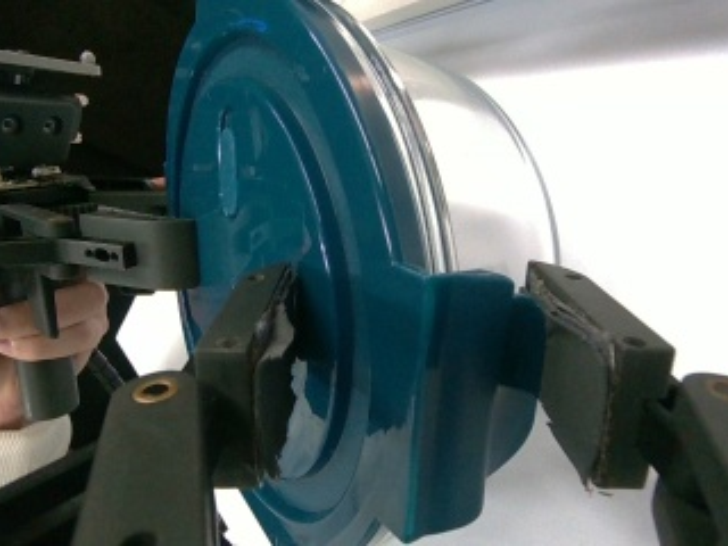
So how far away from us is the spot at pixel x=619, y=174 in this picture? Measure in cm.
16.2 centimeters.

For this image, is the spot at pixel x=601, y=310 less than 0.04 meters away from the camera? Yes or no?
No.

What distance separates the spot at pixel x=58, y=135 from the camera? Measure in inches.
9.5 inches.

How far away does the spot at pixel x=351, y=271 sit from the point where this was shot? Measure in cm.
9.5 centimeters.

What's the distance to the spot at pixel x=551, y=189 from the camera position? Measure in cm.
17.9 centimeters.

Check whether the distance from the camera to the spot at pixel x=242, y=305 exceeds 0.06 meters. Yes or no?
Yes.

